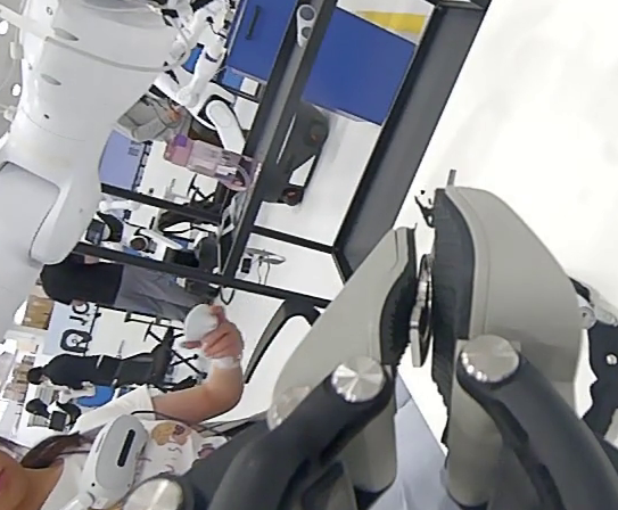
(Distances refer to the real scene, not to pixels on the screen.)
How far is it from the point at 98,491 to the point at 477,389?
3.110 feet

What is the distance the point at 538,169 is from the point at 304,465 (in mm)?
515

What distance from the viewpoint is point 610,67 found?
1.475 feet

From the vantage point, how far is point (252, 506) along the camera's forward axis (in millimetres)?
70

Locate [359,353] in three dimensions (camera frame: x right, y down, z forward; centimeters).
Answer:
(0.8, 1.7, 9.6)

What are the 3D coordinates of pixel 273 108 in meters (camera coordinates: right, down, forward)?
(-0.084, -0.325, 1.237)

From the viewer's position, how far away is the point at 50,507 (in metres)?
0.95

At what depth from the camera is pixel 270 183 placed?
113.1cm

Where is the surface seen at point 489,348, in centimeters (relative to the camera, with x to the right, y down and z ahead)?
(2.6, 1.4, 7.9)

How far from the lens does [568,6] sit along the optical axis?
20.55 inches

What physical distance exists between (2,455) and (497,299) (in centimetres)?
105.5

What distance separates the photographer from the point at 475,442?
0.08 meters

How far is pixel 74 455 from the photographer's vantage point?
1.02 metres

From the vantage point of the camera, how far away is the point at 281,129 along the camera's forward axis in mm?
1093

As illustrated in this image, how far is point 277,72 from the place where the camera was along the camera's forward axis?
1268 millimetres
